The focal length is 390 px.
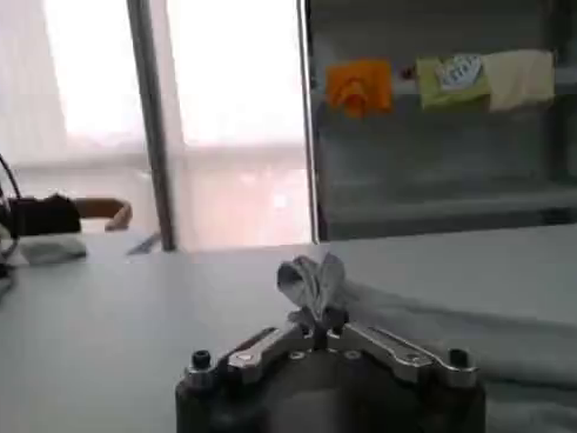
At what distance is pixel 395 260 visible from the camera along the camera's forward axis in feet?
1.771

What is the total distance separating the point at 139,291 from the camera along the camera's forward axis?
50.2cm

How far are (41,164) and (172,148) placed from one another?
643 millimetres

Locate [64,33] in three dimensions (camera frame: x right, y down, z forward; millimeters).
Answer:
(-995, -811, 1729)

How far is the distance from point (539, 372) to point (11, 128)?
86.51 inches

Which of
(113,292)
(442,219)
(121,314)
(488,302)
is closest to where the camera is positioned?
(488,302)

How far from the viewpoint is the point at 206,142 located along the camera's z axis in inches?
69.26

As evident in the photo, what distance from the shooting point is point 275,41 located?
163.8 cm

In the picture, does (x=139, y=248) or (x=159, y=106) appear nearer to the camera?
(x=139, y=248)

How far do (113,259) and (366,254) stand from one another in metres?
0.414

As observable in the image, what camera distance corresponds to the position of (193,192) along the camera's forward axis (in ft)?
5.938

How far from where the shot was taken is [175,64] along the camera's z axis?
67.33 inches

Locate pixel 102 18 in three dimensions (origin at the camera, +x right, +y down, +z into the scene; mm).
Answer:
(-815, -869, 1711)

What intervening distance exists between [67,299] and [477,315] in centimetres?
47.4

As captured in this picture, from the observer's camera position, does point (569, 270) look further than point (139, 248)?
No

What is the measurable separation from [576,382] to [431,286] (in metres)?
0.185

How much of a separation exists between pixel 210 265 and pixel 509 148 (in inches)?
54.41

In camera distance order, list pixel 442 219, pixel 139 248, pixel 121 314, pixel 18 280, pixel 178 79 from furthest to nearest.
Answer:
pixel 178 79, pixel 442 219, pixel 139 248, pixel 18 280, pixel 121 314

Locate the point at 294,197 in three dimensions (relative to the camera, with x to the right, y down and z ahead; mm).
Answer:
(27, -87, 1751)

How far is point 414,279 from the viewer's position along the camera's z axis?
469mm

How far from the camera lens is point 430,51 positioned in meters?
1.465

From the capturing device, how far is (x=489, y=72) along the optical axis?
109.1 centimetres

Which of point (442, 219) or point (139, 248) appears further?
point (442, 219)
